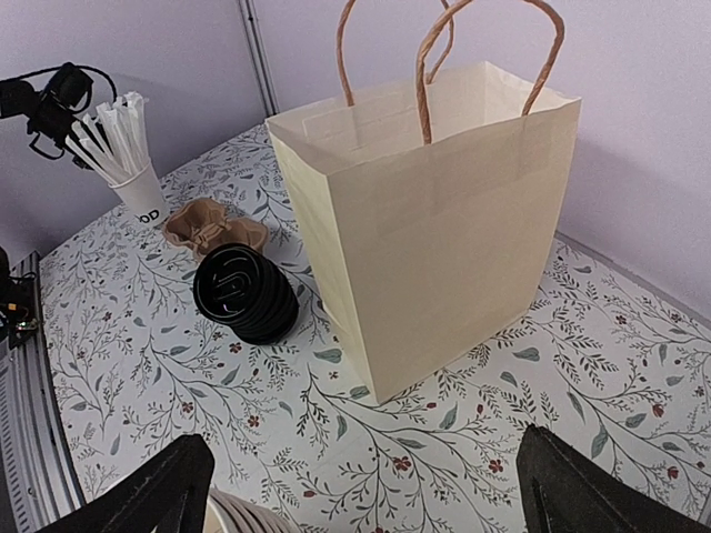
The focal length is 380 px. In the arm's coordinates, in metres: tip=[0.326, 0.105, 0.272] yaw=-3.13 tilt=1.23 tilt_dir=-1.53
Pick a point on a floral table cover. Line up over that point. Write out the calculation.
Floral table cover: at (603, 365)
Going straight down, the gripper lands at: (393, 531)
Offset right in the image ≈ 0.251 m
Offset up in the image ≈ 0.138 m
Image right, in the arm's axes = (cos(yaw), sin(yaw)) = (cos(-3.13), sin(-3.13)) = (-1.000, -0.012)
Image up, in the arm's axes = (-sin(yaw), cos(yaw)) = (0.012, -1.000)
Move = offset right * image right + offset up * image up = 0.251 * (-1.000, -0.012) + 0.138 * (0.012, -1.000) = (-0.249, -0.141) m
New position = tip + move = (0.326, 0.105) + (-0.249, -0.141) = (0.077, -0.036) m
Distance to move = sqrt((-0.249)^2 + (-0.141)^2) = 0.286 m
Lined up already (within 0.02 m)? 0.286 >= 0.02, so no
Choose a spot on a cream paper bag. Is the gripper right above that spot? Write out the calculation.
Cream paper bag: at (426, 188)
Going straight down, the gripper lands at: (393, 531)
Offset right in the image ≈ 0.038 m
Offset up in the image ≈ 0.154 m
Image right, in the arm's axes = (cos(yaw), sin(yaw)) = (cos(-3.13), sin(-3.13)) = (-1.000, -0.012)
Image up, in the arm's axes = (-sin(yaw), cos(yaw)) = (0.012, -1.000)
Move = offset right * image right + offset up * image up = 0.038 * (-1.000, -0.012) + 0.154 * (0.012, -1.000) = (-0.036, -0.154) m
New position = tip + move = (0.326, 0.105) + (-0.036, -0.154) = (0.290, -0.049) m
Distance to move = sqrt((-0.036)^2 + (-0.154)^2) = 0.158 m
Lined up (within 0.02 m)? 0.158 >= 0.02, so no
